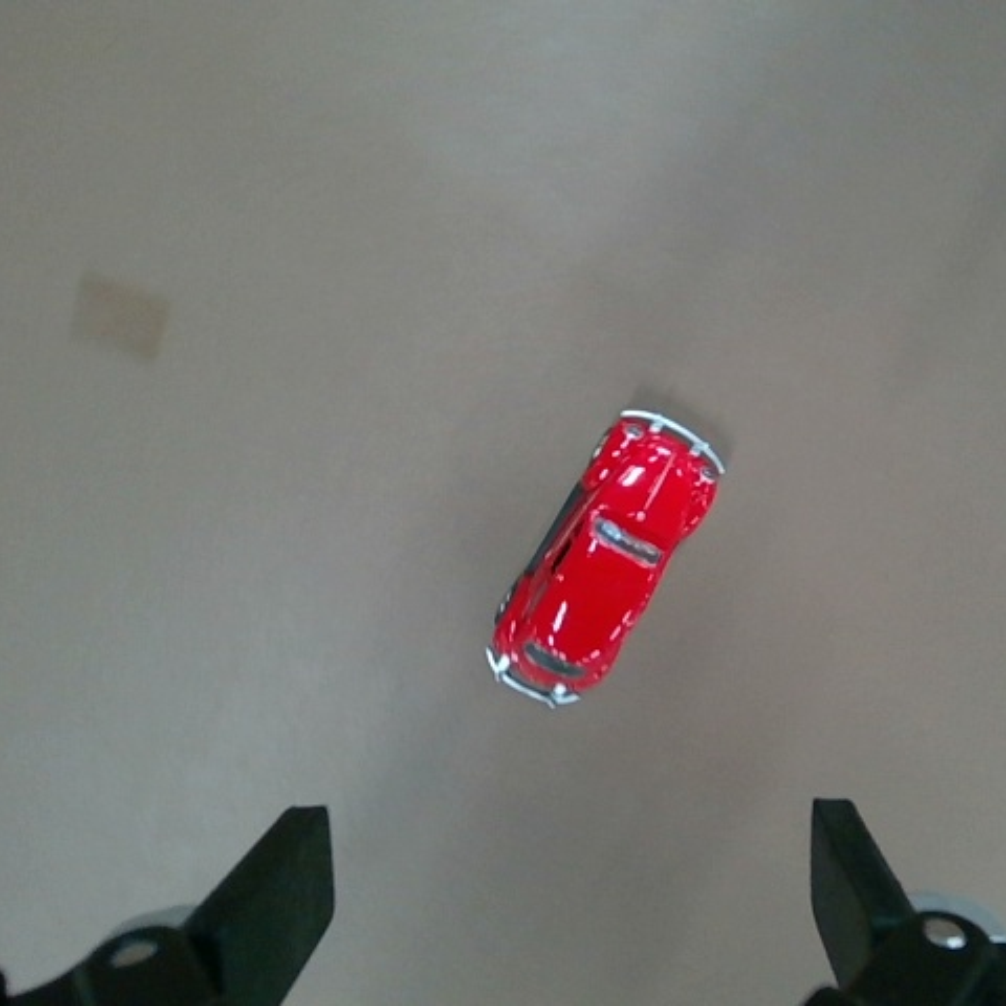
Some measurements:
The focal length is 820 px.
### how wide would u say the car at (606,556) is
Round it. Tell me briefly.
Roughly 4 cm.

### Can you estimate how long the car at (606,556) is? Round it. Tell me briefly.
Estimated 13 cm.

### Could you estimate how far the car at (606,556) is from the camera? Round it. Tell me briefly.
28 cm or so.

